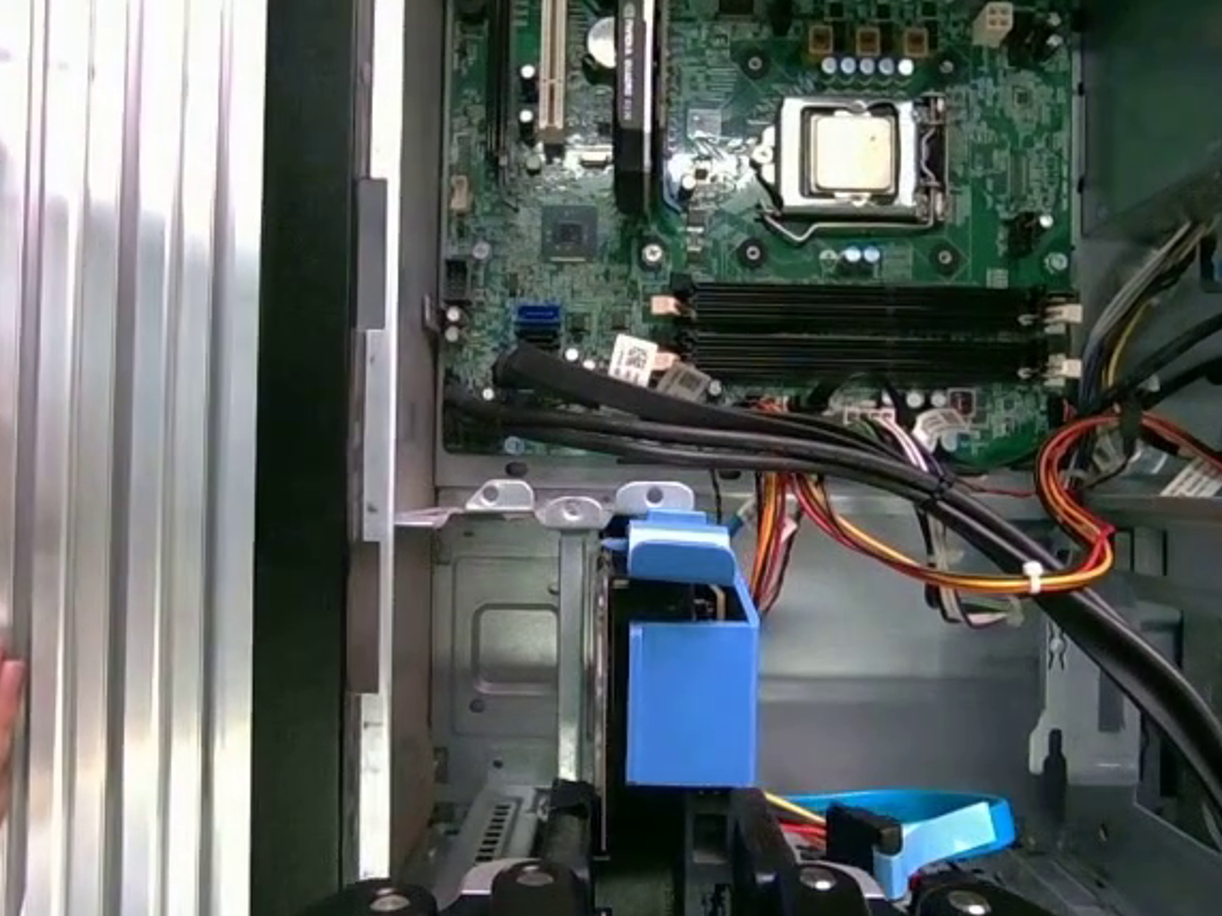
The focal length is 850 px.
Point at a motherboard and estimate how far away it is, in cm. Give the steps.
Location: (743, 178)
Edge pixels: (444, 201), (1070, 213)
Size in the image = √((1070 − 444)² + (213 − 201)²) = 626 px
True size ≈ 24.4 cm
Distance = focal length × true size / size in the image = 850 × 24.4 / 626 = 33.1 cm
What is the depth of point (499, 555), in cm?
33.8
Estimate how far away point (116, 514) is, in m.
0.346
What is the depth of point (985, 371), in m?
0.321
